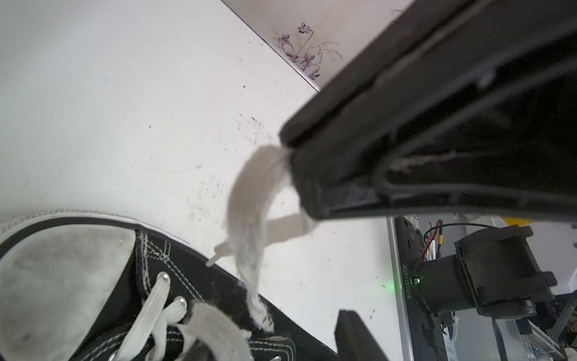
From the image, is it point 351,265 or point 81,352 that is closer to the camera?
point 81,352

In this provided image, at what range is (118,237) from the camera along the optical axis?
15.2 centimetres

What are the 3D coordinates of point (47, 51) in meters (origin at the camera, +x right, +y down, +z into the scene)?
(-0.167, -0.084, 0.194)

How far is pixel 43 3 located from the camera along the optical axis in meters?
0.20

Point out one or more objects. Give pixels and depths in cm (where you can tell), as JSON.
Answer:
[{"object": "lace", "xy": [249, 192]}, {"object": "shoe", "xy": [57, 286], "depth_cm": 12.6}]

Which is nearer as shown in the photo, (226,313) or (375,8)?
(226,313)

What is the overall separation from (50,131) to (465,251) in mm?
428

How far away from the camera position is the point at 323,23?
480 millimetres

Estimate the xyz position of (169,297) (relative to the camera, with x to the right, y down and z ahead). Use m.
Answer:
(-0.064, 0.059, 0.161)

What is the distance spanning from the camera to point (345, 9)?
0.46 meters

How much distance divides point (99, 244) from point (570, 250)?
0.42 meters

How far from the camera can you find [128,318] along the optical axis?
142mm

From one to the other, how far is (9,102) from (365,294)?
1.145 feet

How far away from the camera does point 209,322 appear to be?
0.09 m

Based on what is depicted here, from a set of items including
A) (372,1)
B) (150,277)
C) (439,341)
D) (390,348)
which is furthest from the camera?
(372,1)

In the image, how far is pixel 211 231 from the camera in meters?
0.23

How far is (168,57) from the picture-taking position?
26.8cm

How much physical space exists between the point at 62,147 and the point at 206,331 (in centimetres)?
16.3
